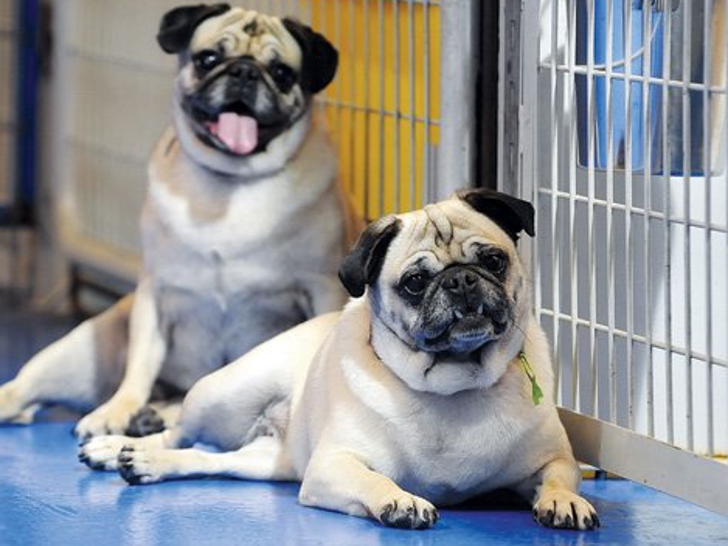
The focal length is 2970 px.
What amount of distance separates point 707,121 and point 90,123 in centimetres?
385

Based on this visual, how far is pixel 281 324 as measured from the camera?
5.85 meters

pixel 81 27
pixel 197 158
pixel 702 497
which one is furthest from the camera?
pixel 81 27

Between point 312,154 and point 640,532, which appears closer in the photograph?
point 640,532

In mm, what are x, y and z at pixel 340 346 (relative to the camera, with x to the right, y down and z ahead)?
(-37, 117, 4729)

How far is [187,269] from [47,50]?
8.51 ft

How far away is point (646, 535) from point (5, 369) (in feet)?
8.44

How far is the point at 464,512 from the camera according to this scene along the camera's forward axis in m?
4.64

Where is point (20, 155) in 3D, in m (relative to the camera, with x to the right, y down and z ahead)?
(-1.01, -0.34, 8.73)

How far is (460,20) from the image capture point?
5223 mm

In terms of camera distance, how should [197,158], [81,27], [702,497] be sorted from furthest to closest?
[81,27], [197,158], [702,497]

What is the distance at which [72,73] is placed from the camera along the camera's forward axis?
318 inches

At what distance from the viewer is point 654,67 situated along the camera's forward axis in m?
4.64

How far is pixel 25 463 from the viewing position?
521 cm

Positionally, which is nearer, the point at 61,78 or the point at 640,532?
the point at 640,532

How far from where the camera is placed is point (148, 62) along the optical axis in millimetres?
7535

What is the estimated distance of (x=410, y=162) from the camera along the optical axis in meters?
5.62

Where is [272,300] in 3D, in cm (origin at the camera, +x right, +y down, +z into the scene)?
(-18, 5, 581)

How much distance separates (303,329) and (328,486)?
0.70m

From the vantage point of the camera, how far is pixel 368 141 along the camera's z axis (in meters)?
6.01

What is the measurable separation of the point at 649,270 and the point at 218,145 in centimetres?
123

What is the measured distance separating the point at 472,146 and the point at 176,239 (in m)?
0.80
